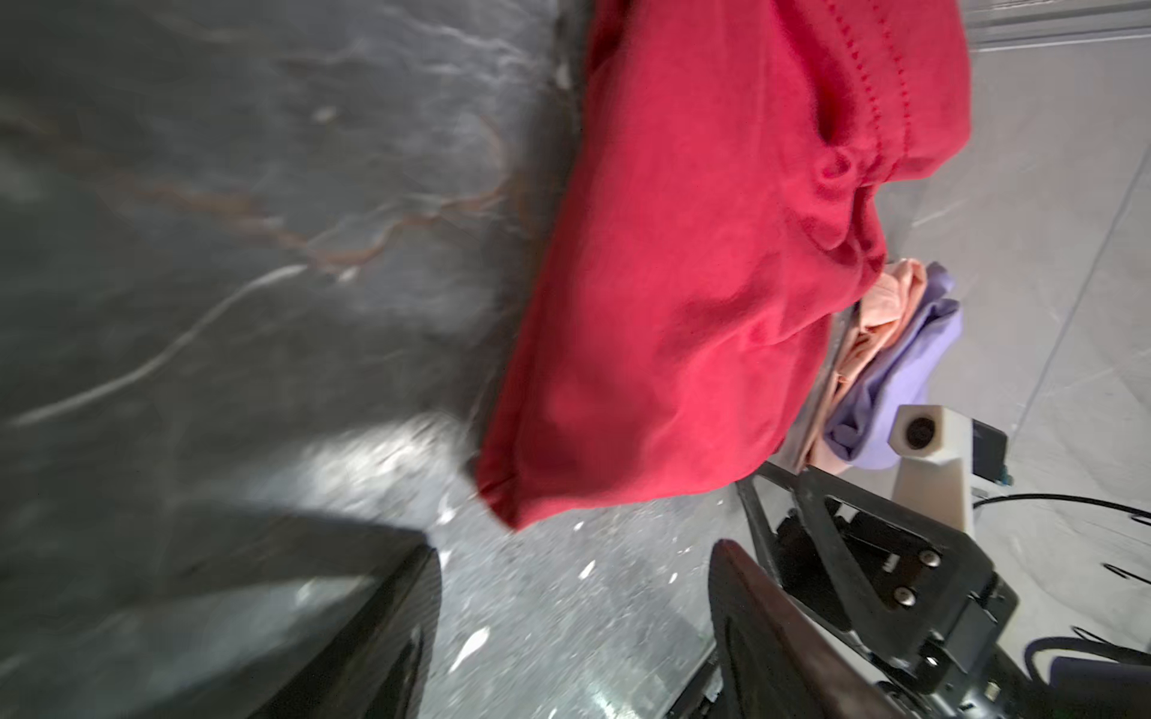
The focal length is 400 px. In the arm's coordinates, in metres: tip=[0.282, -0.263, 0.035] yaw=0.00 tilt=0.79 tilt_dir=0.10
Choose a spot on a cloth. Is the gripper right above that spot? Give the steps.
Cloth: pixel (893, 380)
Spot straight below the gripper: (522, 528)
Offset right in the image: about 0.426 m
Offset up in the image: about -0.104 m (measured in the arm's xy plane; from this camera angle, the point appears above the landing spot)
Image right, in the arm's axes = (cos(yaw), sin(yaw)) = (cos(0.00), sin(0.00)) = (1.000, 0.000)
Image up, in the arm's axes = (-sin(yaw), cos(yaw)) = (0.000, 1.000)
Move = offset right * image right + offset up * image up = 0.426 * (1.000, 0.000) + (-0.104) * (0.000, 1.000) = (0.426, -0.104) m
Target = tip + move = (0.282, -0.263) + (0.426, -0.104) = (0.708, -0.367) m
Distance to move = sqrt(0.426^2 + (-0.104)^2) = 0.439 m
Lined up (within 0.02 m)? 0.439 >= 0.02, so no
